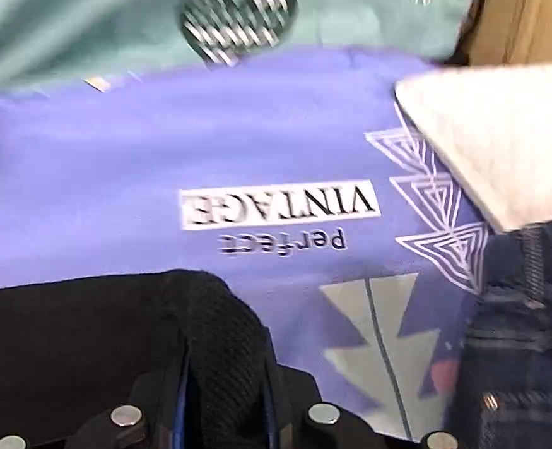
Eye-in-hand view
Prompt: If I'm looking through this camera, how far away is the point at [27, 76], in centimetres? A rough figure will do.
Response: ~37cm

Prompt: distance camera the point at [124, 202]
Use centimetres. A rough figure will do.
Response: ~30cm

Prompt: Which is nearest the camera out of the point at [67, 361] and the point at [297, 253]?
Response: the point at [67, 361]

